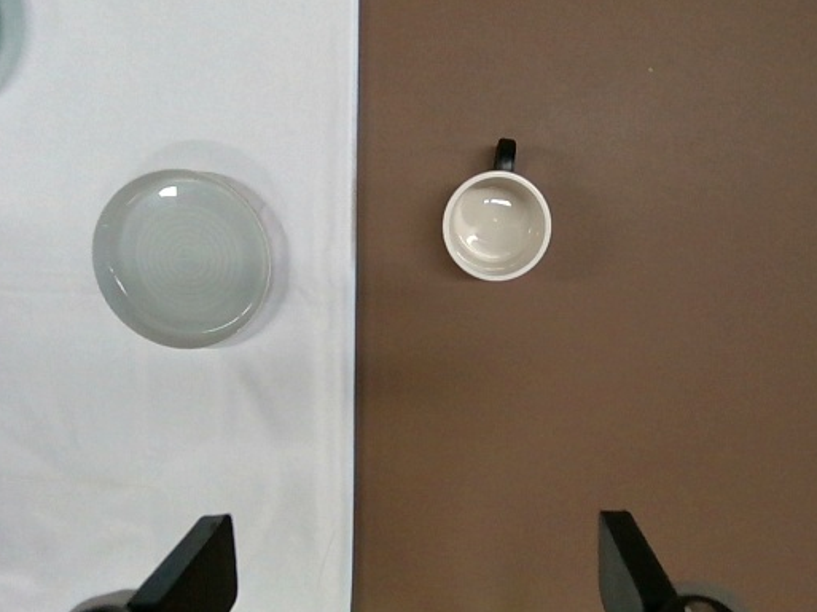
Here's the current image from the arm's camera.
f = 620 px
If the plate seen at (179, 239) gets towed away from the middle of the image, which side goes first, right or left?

Left.

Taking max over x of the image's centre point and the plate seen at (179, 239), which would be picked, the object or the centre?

The centre.

